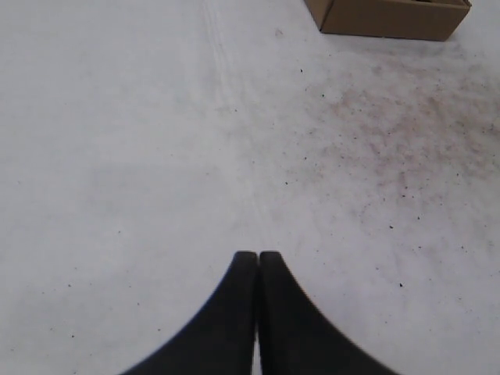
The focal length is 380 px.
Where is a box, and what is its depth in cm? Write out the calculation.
Pixel: (390, 19)
Edges: (314, 20), (462, 20)
Apparent size = 462 - 314 = 148 px
True size ≈ 15.5 cm
Distance = focal length * true size / apparent size = 380 * 15.5 / 148 = 39.8 cm
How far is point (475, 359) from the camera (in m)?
0.204
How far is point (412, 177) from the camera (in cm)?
27.9
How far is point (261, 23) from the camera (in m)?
0.364
